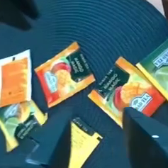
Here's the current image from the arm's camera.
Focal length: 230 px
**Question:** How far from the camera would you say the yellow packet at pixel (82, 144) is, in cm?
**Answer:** about 28.7 cm

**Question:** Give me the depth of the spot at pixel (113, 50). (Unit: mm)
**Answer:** about 303 mm

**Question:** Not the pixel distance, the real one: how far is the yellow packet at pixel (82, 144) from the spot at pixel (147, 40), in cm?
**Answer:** about 15.3 cm

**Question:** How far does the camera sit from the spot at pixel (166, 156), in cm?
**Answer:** about 6.6 cm

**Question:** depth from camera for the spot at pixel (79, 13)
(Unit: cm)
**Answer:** about 33.9 cm

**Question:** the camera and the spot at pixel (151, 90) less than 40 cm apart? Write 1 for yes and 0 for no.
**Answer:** 1

